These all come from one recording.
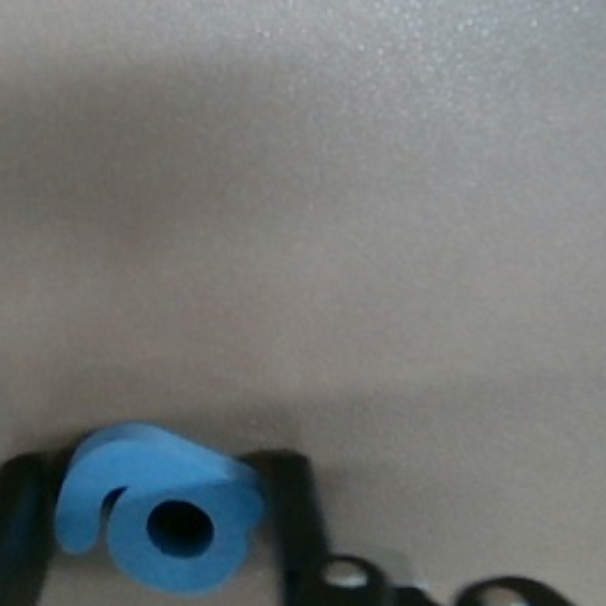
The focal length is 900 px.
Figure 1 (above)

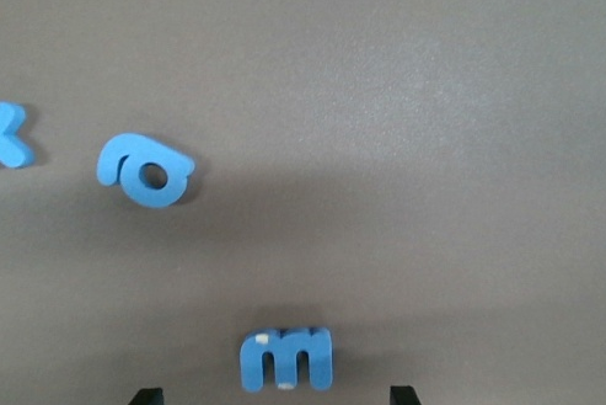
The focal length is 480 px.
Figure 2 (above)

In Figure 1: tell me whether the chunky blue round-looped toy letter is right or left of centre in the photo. left
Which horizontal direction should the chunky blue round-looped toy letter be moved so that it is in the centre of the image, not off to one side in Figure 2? right
